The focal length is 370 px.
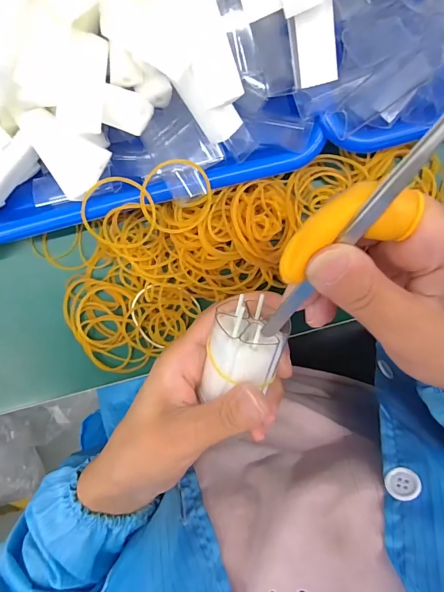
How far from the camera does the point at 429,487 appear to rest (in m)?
0.22

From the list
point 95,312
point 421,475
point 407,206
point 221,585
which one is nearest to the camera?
point 407,206

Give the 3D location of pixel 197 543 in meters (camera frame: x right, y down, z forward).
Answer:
(-0.014, 0.146, 0.218)

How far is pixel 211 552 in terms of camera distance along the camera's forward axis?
0.21 m

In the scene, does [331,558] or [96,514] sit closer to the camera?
[331,558]

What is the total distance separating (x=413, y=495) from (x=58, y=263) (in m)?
0.28

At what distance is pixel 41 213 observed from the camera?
256mm

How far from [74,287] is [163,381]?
0.368 ft

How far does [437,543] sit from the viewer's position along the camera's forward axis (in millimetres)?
198

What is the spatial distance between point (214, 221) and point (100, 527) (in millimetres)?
209

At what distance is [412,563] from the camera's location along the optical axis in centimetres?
19.6

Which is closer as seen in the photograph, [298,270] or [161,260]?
[298,270]

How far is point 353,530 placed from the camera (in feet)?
0.71

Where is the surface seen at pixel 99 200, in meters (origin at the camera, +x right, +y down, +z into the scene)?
(-0.076, -0.060, 0.231)

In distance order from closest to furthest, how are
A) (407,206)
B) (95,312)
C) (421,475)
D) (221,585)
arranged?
(407,206) → (221,585) → (421,475) → (95,312)

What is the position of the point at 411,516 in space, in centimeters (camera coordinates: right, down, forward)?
(10.9, 12.7, 21.3)

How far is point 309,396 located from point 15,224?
0.29m

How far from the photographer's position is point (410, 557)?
19.9cm

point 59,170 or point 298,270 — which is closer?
point 298,270

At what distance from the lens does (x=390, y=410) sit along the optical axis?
0.28 m

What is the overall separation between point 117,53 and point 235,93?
0.06 m

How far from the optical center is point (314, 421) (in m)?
0.33
